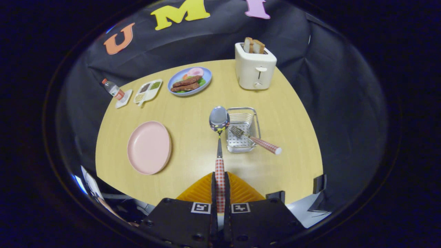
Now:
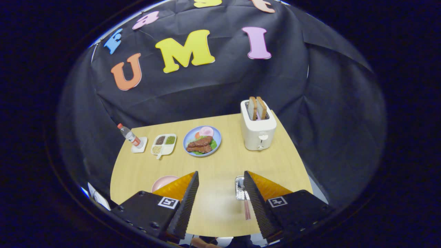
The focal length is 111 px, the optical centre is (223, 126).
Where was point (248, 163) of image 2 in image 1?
[242, 103]
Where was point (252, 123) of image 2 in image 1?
[248, 54]
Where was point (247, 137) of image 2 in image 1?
[241, 71]
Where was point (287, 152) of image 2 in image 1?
[288, 98]
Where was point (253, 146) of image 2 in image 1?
[249, 84]
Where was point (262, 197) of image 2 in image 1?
on the gripper
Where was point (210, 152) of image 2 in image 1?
[197, 89]
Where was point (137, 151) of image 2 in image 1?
[120, 106]
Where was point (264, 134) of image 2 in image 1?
[262, 66]
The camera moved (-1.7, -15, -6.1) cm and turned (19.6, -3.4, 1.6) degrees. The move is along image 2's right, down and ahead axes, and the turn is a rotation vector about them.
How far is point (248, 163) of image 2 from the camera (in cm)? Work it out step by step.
Same point in image 1: (242, 103)
Lens distortion: too large to triangulate
Estimated depth ≈ 45.2 cm
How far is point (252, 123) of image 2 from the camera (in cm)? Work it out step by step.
Same point in image 1: (248, 54)
Lens distortion: too large to triangulate
Estimated depth ≈ 41.7 cm
